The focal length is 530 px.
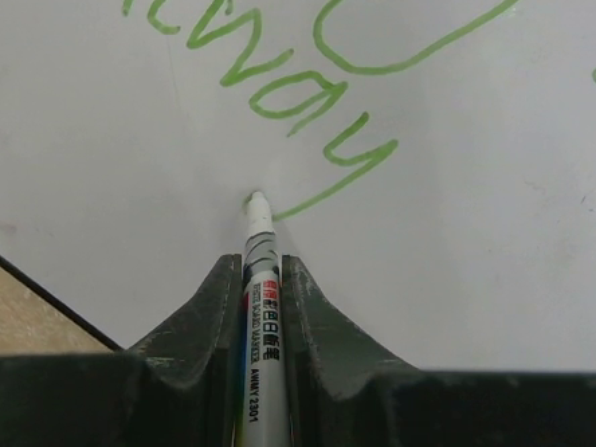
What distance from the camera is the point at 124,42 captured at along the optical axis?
6.62 inches

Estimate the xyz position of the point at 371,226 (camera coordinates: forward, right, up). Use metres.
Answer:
(0.190, 0.026, -0.001)

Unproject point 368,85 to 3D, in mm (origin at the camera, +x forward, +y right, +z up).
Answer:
(163, 22, 43)

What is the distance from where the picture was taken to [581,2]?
5.58 inches

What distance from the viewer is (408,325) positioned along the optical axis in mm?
211

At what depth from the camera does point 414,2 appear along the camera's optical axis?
5.84 inches

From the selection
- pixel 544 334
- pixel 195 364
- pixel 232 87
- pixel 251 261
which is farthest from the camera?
pixel 544 334

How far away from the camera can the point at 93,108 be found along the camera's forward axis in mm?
183

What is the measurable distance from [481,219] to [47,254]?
0.178 metres

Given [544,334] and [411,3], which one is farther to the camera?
[544,334]

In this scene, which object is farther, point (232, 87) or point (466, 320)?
point (466, 320)

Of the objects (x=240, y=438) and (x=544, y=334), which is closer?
(x=240, y=438)

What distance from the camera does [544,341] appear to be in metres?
0.205

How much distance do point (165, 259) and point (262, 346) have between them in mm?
115

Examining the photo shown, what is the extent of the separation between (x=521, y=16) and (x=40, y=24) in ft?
0.492

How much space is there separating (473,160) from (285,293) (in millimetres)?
88

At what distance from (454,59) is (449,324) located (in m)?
0.102

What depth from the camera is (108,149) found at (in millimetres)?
191

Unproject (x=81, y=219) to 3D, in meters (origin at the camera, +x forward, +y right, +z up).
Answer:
(0.211, -0.089, 0.002)

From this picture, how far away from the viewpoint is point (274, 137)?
178mm

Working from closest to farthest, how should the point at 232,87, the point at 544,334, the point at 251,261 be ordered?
the point at 251,261 → the point at 232,87 → the point at 544,334

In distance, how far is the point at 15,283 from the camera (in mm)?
275

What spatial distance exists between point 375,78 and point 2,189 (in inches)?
6.18
